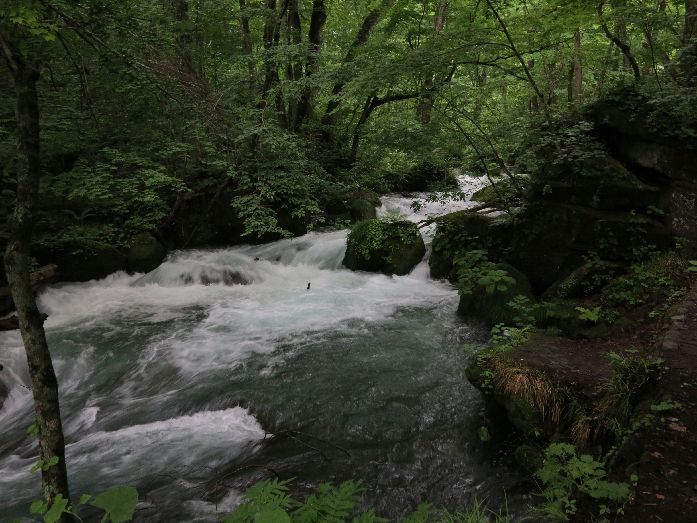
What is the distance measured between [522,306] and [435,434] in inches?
105

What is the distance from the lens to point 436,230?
9.41m

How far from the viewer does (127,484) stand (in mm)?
3785

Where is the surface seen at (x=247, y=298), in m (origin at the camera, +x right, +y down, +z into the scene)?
(-2.37, 0.86, 9.21)

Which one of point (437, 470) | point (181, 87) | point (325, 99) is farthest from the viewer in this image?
point (325, 99)

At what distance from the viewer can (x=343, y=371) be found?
5770 mm

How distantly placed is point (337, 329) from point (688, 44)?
7572 mm

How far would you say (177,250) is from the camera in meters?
12.0

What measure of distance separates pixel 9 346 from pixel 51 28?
586cm

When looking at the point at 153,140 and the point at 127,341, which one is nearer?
the point at 127,341

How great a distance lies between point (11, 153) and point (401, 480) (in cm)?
774

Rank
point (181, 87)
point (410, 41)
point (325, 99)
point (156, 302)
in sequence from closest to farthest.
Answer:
point (181, 87)
point (156, 302)
point (410, 41)
point (325, 99)

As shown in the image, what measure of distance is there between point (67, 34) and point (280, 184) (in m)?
5.26

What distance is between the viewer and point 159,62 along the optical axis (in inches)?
222

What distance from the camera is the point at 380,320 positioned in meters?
7.62

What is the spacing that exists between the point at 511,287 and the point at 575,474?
4.36 metres

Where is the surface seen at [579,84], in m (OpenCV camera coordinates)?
(7.55, -5.78, 12.84)

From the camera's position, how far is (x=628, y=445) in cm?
278

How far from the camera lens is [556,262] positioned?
22.8 feet

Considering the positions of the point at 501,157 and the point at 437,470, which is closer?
the point at 437,470

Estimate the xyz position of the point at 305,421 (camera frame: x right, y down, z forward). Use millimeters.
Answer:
(-514, 1895, 4664)

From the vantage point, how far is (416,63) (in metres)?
7.56
